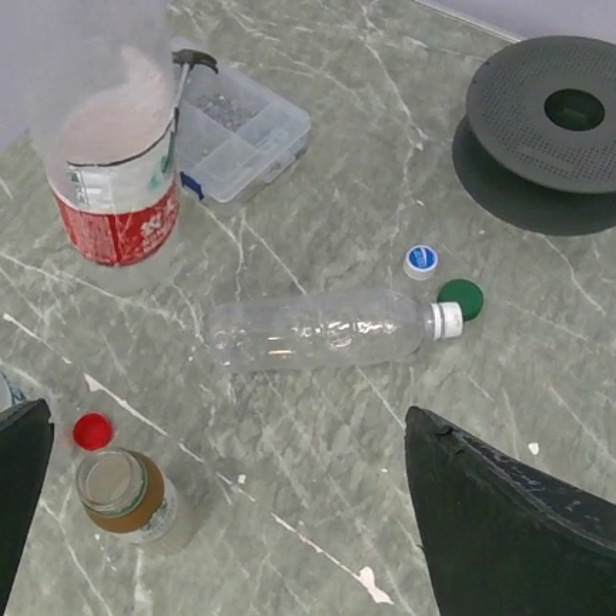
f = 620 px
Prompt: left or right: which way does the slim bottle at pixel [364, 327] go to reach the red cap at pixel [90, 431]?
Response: Left.

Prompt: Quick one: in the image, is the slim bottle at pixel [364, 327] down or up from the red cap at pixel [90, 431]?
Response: Up.

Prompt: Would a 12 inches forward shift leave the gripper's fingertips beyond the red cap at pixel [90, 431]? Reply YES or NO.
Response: YES.

